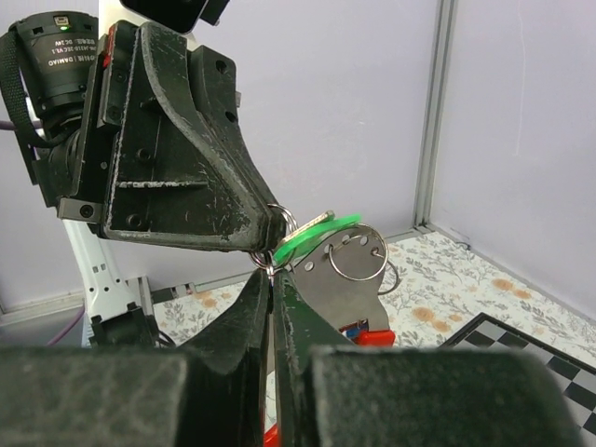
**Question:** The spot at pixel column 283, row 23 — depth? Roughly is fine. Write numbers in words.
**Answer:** Seventy-eight centimetres

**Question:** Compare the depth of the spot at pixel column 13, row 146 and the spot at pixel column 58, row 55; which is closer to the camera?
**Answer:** The spot at pixel column 58, row 55

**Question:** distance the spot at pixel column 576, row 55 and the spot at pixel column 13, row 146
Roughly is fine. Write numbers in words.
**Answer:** Ninety-six centimetres

